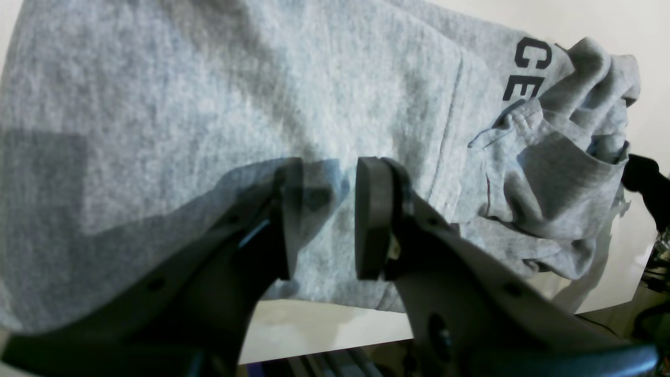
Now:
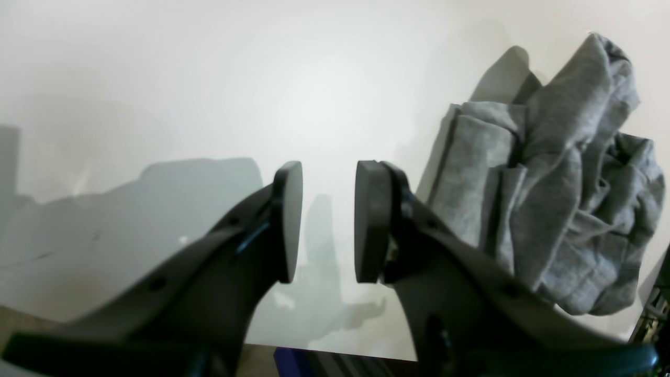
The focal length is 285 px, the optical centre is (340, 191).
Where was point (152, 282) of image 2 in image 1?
on the gripper
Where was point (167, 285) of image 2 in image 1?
on the gripper
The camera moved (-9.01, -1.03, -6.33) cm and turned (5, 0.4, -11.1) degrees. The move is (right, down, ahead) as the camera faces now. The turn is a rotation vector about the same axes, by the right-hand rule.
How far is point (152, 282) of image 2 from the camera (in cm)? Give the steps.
Same point in image 1: it moves with the camera, so can't triangulate
Depth by eye ≈ 5.8 cm
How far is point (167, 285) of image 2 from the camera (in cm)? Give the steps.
Same point in image 1: it moves with the camera, so can't triangulate
Depth by eye ≈ 5.8 cm
